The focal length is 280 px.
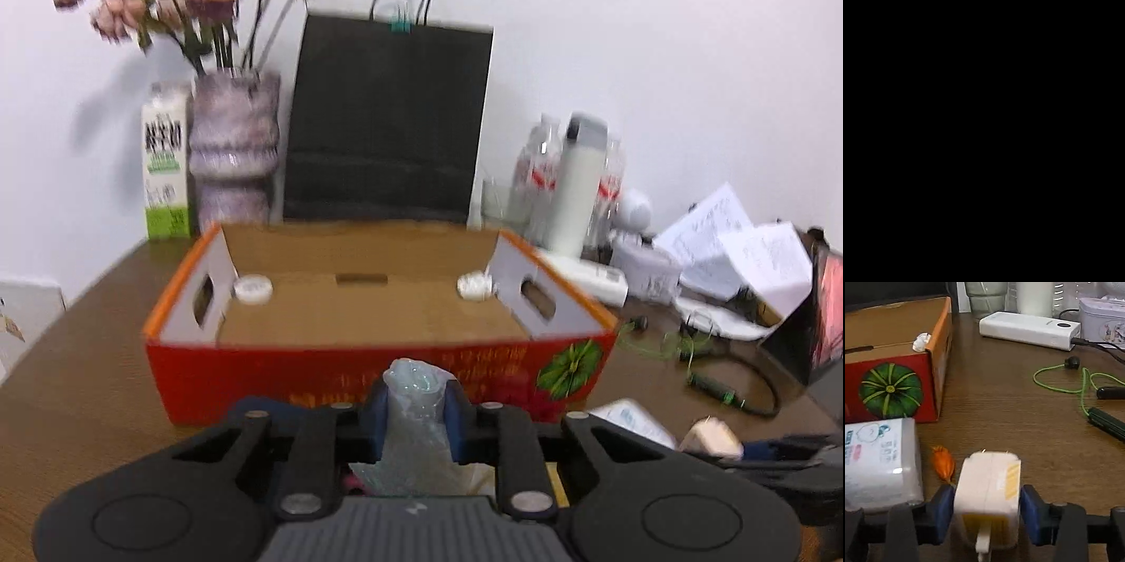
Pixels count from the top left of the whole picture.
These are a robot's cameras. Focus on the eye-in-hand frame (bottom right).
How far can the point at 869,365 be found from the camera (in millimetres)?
216

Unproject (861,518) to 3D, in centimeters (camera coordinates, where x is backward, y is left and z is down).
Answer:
(-8.4, 4.0, 3.2)

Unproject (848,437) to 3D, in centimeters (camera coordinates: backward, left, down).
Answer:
(-17.6, 9.1, 1.0)

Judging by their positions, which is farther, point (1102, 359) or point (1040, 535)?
point (1102, 359)

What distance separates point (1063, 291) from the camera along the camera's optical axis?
0.515 m

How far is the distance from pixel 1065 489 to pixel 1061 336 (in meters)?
0.248

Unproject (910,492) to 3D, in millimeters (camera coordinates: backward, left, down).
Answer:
(-163, 44, 42)

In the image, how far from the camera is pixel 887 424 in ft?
0.617

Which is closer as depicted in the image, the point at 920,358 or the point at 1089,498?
the point at 1089,498

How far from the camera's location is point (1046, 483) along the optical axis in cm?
19.4

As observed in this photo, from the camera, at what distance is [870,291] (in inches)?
18.61

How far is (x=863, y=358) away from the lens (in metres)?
0.401

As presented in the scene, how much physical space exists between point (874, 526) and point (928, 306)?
38.1cm

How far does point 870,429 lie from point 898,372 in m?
0.059

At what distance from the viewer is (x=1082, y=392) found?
0.945 ft

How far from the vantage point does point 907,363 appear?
219 millimetres

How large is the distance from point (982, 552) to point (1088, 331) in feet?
1.194

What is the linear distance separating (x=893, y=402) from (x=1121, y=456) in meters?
0.197

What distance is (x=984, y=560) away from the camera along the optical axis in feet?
0.410

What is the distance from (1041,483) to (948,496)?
9.5 cm

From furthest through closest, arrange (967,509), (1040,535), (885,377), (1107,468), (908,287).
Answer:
(908,287)
(885,377)
(1107,468)
(967,509)
(1040,535)

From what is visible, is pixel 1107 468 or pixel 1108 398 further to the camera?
pixel 1108 398

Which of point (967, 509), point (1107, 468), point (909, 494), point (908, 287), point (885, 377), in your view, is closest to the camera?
point (967, 509)
